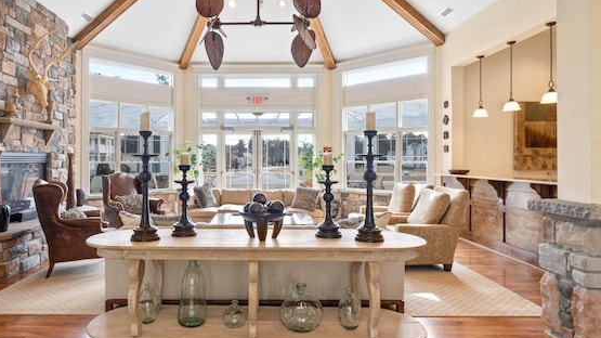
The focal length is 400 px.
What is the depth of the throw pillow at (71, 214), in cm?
481.2
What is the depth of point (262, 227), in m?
2.738
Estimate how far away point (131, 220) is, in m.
3.689
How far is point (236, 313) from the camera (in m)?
2.912
